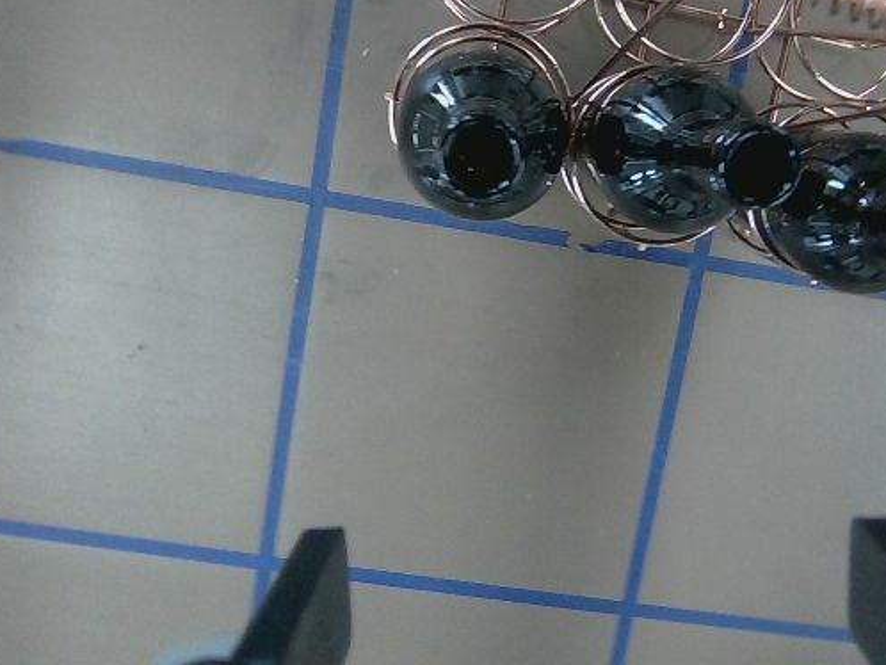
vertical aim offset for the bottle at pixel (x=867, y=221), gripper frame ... up by 5 cm
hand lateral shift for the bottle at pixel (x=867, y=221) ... right by 12 cm
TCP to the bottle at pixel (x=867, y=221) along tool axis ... 17 cm
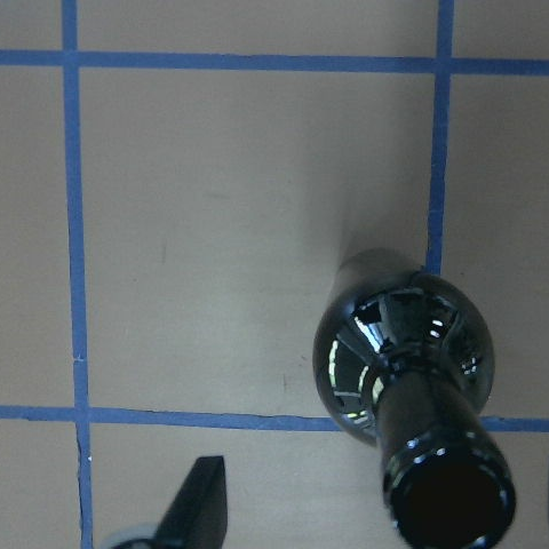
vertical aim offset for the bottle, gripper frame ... up by 3 cm
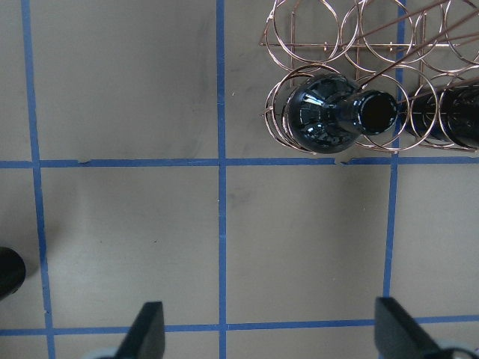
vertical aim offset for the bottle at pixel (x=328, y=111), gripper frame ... up by 10 cm
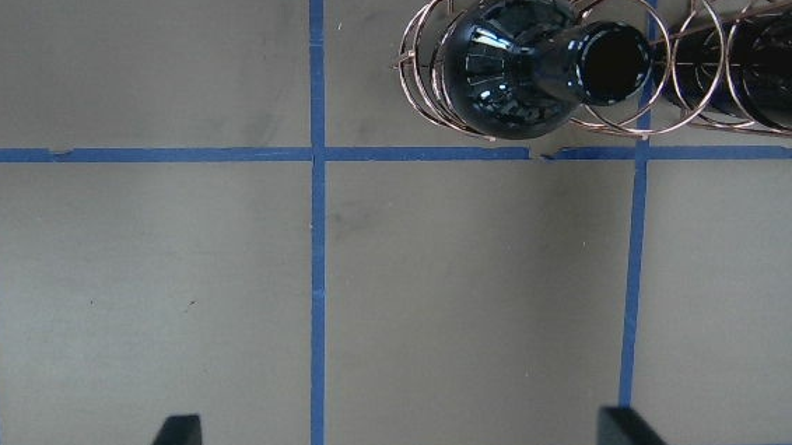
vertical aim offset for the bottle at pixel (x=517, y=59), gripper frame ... up by 10 cm
